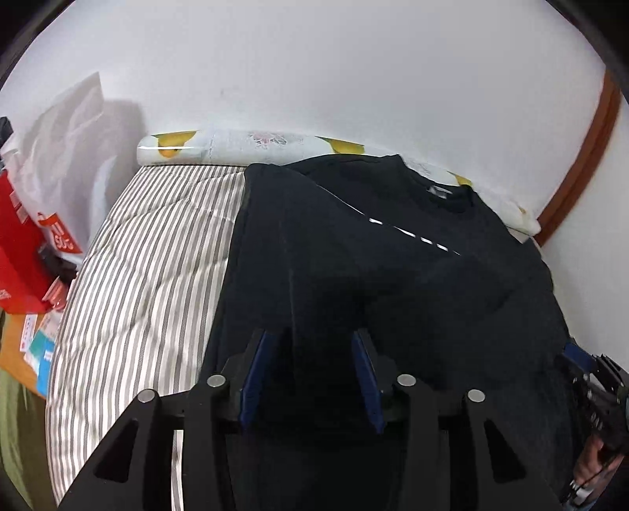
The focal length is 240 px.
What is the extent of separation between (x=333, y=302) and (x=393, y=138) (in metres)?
0.308

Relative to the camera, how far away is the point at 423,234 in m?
0.261

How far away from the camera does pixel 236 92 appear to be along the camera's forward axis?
25.1 centimetres

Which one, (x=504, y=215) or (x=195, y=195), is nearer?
(x=195, y=195)

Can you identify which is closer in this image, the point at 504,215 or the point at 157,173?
the point at 157,173

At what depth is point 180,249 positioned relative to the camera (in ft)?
0.646

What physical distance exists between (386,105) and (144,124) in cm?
36.7

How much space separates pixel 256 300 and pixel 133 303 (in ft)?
0.355

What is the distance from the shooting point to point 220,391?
0.070 metres

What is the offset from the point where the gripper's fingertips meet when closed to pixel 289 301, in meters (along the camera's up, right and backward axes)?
(0.015, -0.014, -0.029)

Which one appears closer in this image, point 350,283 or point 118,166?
point 350,283

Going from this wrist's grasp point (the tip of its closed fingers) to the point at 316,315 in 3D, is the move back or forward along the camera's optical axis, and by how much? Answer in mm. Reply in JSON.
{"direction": "forward", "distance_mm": 25}

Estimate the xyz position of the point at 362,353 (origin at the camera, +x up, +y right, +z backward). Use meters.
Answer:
(-0.034, 0.022, -0.096)

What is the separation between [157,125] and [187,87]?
3.07 inches

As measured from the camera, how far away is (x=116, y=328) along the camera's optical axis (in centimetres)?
14.0

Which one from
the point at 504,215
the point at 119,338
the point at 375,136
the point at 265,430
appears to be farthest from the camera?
the point at 504,215

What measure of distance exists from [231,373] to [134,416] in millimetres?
41

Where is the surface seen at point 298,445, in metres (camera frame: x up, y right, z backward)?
(-0.098, -0.007, -0.112)

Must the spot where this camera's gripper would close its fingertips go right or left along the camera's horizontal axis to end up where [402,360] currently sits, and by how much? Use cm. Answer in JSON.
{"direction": "right", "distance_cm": 6.4}

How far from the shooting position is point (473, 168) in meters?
0.368

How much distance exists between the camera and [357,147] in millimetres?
319

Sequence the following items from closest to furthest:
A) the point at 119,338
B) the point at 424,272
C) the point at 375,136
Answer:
the point at 119,338 < the point at 424,272 < the point at 375,136

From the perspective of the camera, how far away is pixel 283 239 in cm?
19.0

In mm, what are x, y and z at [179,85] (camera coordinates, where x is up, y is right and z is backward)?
(260, -183, -221)

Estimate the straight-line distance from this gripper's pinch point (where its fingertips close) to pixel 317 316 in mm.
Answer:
26

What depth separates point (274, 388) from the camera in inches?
4.98

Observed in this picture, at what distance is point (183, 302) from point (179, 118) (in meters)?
0.281
